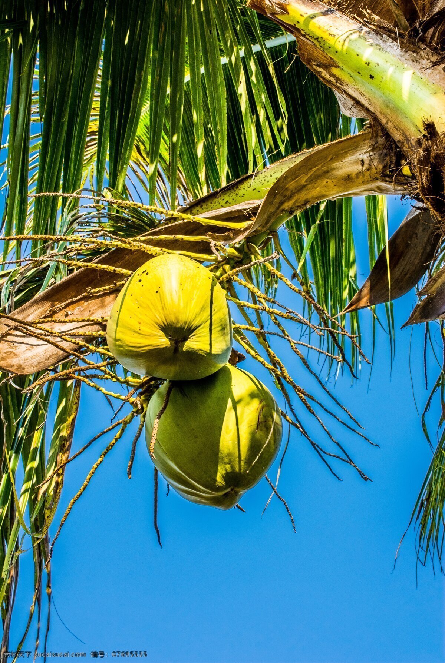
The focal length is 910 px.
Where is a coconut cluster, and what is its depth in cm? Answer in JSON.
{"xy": [197, 383], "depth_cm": 128.5}
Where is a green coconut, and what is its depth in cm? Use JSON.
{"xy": [214, 435], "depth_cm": 125.2}
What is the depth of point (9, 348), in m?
1.34
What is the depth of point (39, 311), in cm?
140.5
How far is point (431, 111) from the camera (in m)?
1.26
